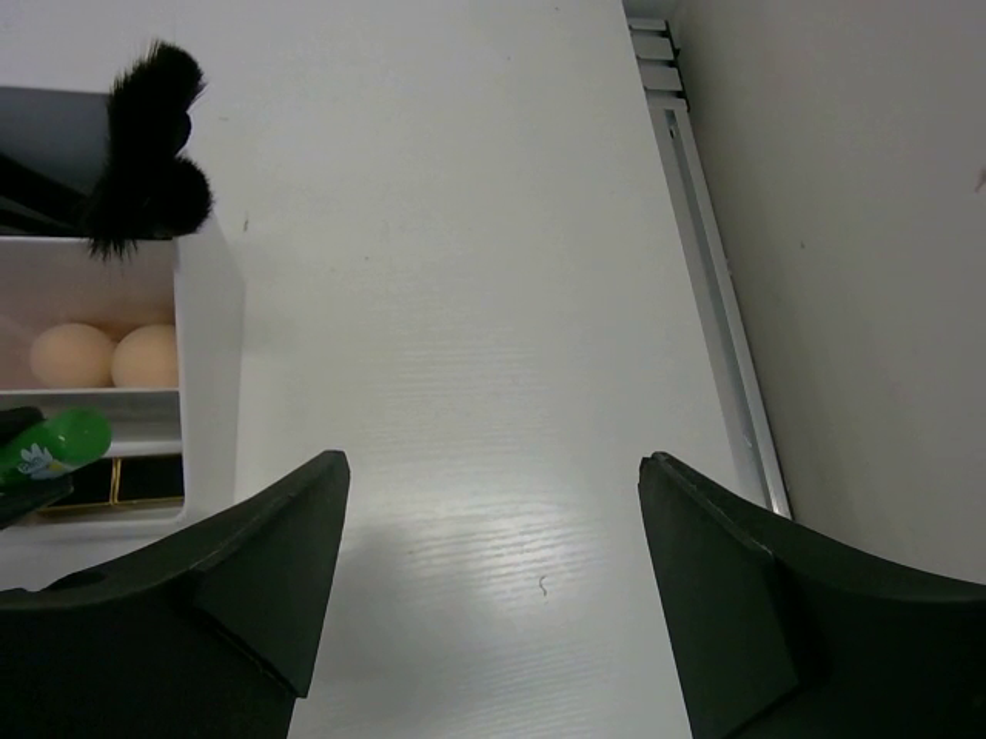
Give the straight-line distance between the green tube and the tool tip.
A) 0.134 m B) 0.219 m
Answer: A) 0.134 m
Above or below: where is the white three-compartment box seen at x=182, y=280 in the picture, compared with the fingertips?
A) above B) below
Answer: A) above
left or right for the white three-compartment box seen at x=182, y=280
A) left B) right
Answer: A) left
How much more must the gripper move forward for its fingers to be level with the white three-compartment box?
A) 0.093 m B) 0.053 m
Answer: A) 0.093 m
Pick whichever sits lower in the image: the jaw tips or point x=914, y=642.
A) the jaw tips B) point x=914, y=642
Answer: B) point x=914, y=642
